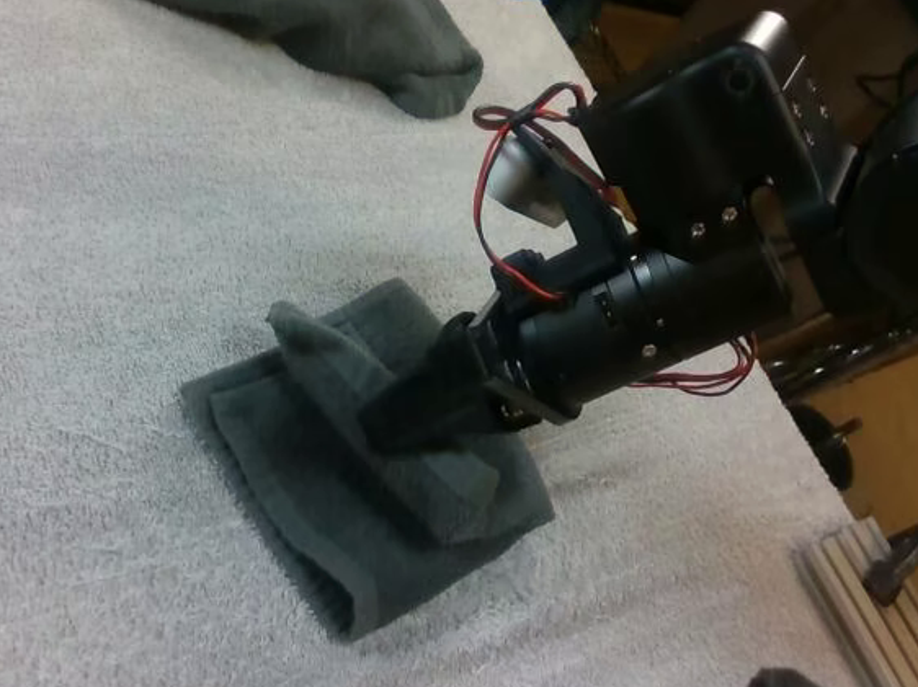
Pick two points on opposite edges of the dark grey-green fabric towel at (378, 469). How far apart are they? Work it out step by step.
Real span ≈ 13.4 cm
Edge pixels: (271, 312), (454, 581)
Apparent span = √((454 − 271)² + (581 − 312)²) = 325 px
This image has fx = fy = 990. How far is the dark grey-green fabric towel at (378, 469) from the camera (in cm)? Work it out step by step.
Depth = focal length × real span / apparent span = 990 × 13.4 / 325 = 40.8 cm
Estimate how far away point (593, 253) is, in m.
0.32
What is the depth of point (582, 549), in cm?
47.8
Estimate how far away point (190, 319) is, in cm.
42.4
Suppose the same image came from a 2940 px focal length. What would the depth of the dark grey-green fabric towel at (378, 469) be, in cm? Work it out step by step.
Depth = focal length × real span / apparent span = 2940 × 13.4 / 325 = 121.2 cm
